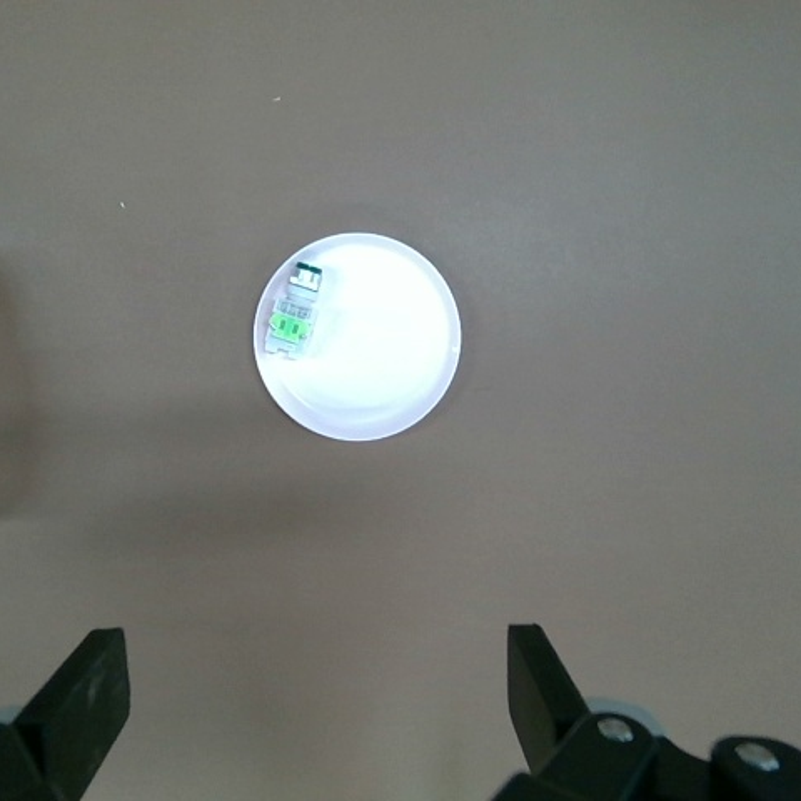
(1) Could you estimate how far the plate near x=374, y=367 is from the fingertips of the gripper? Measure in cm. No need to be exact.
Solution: 44 centimetres
